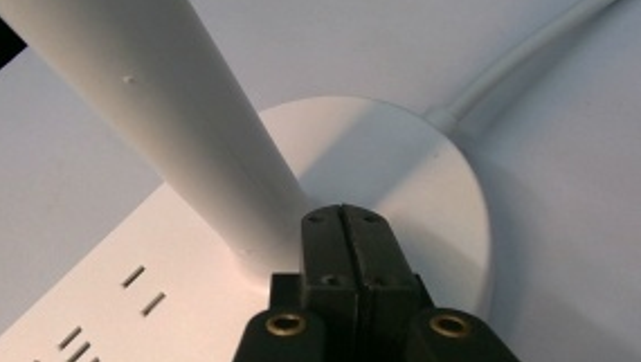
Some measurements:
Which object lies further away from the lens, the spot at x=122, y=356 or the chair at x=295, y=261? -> not in view
Estimate how far from the lens the spot at x=104, y=223 is. Answer in centimeters. -> 19.8
Need depth of the spot at x=468, y=50 from the camera. Answer in centimeters. -> 19.1
Camera-to-stem at x=118, y=64 range? Answer in centimeters. -> 6.7
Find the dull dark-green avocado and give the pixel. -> no dull dark-green avocado in view
